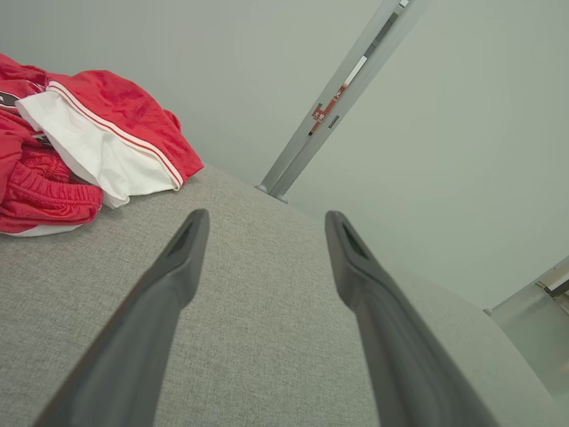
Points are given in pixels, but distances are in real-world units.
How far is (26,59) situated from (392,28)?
2.633 ft

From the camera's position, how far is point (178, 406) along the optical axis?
182mm

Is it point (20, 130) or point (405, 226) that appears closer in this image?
point (20, 130)

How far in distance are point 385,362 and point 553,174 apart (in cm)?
107.5

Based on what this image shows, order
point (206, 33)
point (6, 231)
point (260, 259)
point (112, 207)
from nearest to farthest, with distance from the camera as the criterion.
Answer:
point (6, 231) → point (112, 207) → point (260, 259) → point (206, 33)

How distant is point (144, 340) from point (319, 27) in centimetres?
68.8

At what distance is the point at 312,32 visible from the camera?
23.67 inches

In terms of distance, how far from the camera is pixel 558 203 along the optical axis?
904 mm

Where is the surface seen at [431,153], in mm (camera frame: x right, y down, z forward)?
(380, -157, 779)

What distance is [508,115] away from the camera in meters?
0.738

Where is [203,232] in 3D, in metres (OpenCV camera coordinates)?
(-0.027, 0.006, 0.094)

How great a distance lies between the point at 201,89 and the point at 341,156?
385mm

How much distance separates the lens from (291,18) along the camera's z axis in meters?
0.583

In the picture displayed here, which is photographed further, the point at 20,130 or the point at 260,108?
the point at 260,108

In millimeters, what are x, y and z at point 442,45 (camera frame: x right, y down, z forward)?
(342, -365, 637)

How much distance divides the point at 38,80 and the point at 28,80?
1.2 centimetres

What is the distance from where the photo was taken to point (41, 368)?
0.152 metres

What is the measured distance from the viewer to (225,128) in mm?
699

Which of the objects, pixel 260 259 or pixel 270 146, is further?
pixel 270 146

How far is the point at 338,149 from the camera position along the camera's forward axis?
75.5 cm

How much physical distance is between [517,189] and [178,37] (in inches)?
38.40

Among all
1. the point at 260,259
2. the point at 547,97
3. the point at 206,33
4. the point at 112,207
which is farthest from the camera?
the point at 547,97

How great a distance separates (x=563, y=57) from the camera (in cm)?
67.2
